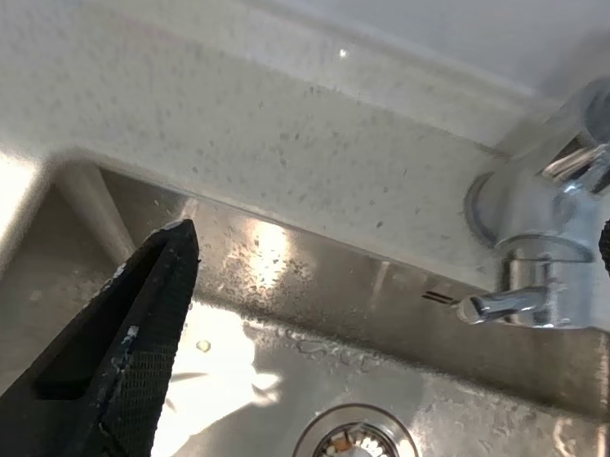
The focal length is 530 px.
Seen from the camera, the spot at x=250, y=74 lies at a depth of 0.352 m.
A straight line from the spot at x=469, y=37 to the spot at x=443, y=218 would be 0.112 m long.
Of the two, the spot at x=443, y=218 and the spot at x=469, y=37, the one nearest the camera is the spot at x=469, y=37.
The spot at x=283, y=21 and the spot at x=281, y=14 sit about 0.005 m from each other.
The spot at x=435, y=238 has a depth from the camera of 0.340 m.
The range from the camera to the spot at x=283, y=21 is 0.318 m.
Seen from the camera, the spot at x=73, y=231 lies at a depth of 0.354 m.
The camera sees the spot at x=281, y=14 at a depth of 0.313 m.
